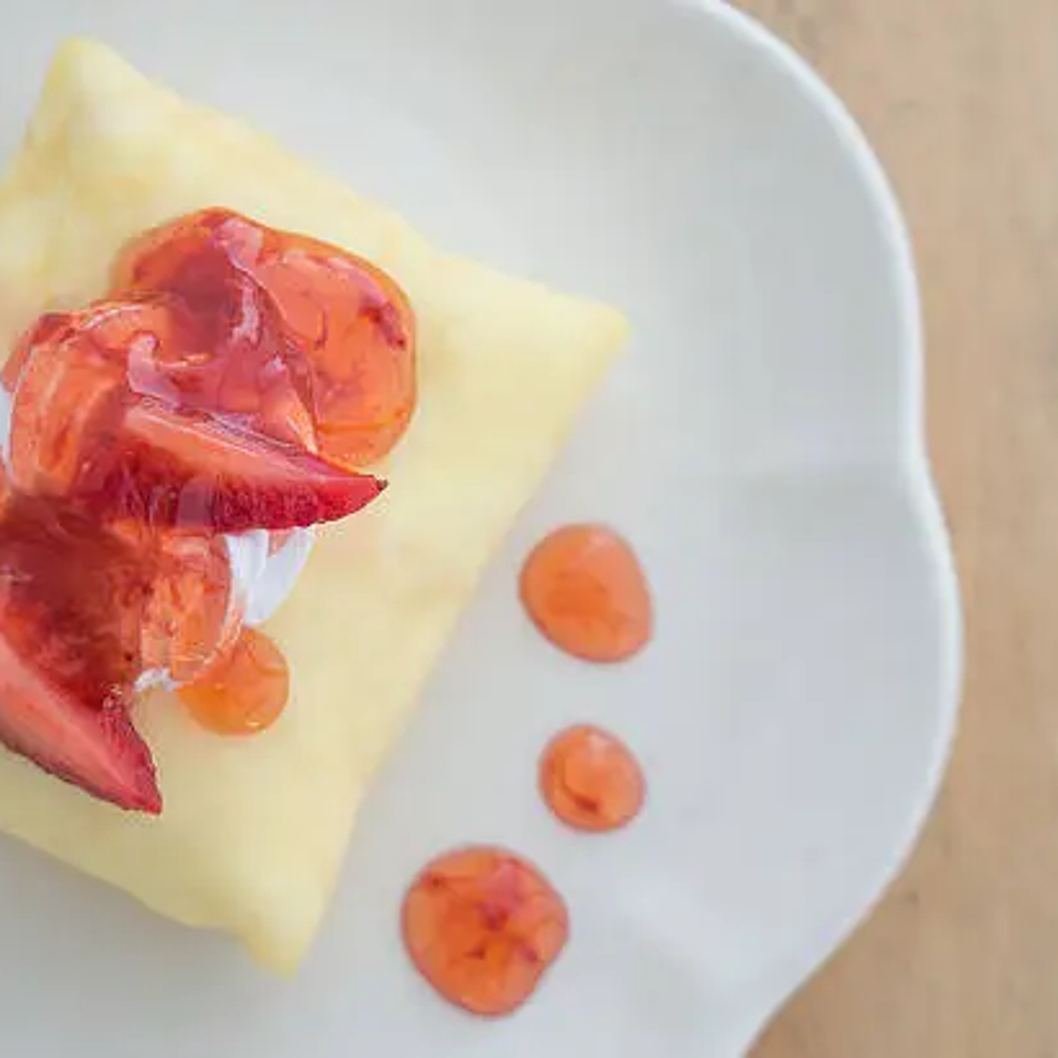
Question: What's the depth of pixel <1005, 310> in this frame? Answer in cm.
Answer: The depth is 39.6 cm.

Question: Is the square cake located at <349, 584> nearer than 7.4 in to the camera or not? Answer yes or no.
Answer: no

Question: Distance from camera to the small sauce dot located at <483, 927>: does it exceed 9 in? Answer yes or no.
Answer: yes

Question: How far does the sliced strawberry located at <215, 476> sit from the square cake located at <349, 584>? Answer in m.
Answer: 0.037 m

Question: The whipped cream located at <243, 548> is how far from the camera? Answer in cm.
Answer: Depth: 33.7 cm.

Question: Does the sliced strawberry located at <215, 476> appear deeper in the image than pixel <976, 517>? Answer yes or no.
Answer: no

